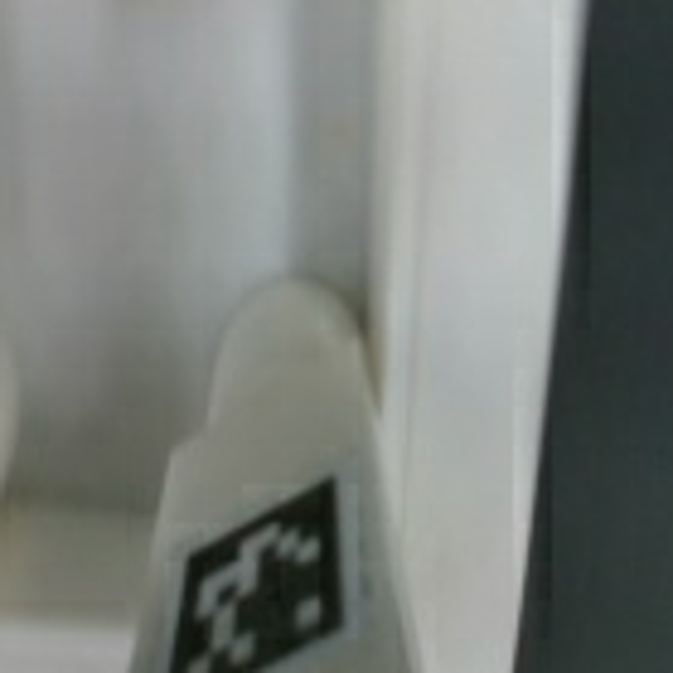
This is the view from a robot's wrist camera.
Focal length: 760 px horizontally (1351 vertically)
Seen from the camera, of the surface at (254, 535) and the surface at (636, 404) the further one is the surface at (636, 404).
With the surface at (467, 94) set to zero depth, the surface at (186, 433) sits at 1.3 in.
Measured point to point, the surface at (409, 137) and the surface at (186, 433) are 2.3 in apart.
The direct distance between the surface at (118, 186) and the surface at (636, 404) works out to 4.0 in.
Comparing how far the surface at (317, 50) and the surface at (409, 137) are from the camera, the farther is the surface at (317, 50).
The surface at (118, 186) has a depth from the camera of 5.4 in.
